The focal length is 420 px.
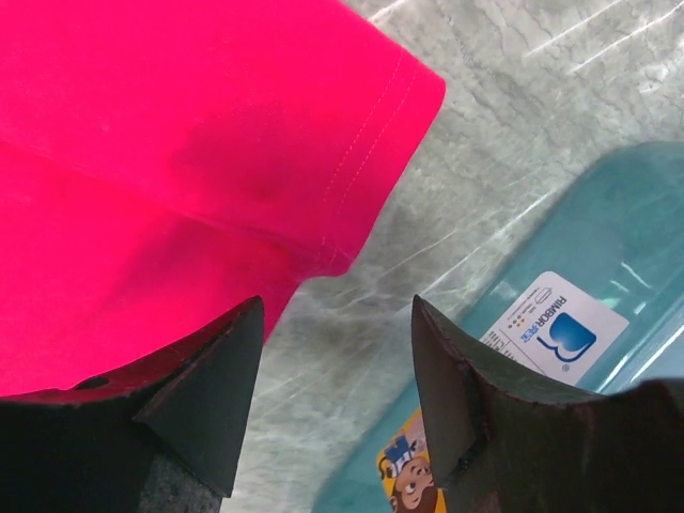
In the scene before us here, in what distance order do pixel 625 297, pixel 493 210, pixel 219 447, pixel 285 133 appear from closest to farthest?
pixel 219 447 → pixel 285 133 → pixel 493 210 → pixel 625 297

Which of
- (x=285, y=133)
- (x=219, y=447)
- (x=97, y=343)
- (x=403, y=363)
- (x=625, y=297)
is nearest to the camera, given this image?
(x=219, y=447)

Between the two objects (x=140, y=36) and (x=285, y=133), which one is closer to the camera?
(x=140, y=36)

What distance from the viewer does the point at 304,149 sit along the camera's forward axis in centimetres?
13.1

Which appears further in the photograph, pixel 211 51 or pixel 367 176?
pixel 367 176

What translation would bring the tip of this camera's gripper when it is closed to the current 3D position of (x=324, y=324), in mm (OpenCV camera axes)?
(-6, 13, 40)

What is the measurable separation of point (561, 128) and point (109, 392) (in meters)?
0.20

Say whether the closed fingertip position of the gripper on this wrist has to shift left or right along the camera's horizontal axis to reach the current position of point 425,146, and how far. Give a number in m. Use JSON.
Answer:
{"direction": "right", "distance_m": 0.036}

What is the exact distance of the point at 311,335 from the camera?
18.9 cm

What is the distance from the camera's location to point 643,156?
19.8 cm

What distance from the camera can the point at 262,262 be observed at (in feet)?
0.52

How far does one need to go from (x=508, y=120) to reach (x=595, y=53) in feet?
0.16

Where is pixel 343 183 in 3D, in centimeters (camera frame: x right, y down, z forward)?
(-0.2, -2.4, 14.1)

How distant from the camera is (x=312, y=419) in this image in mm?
214

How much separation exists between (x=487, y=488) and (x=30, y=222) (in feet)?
0.45

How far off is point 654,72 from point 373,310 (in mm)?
175

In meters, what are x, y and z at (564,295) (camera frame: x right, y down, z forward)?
(0.088, 0.017, 0.172)

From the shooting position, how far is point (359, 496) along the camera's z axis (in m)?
0.21

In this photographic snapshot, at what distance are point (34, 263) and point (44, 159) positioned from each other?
34 millimetres

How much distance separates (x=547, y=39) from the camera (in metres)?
0.17

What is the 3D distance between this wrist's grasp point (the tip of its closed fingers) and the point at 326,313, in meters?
0.04

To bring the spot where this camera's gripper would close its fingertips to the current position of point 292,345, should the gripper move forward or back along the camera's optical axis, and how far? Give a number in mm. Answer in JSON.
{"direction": "forward", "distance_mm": 39}

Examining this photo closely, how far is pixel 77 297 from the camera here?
138 mm

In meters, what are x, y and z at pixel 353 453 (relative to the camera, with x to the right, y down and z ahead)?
(0.001, 0.112, 0.236)

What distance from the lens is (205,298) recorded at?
15.6cm

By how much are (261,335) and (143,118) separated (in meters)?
0.08

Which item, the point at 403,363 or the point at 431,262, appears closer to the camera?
the point at 431,262
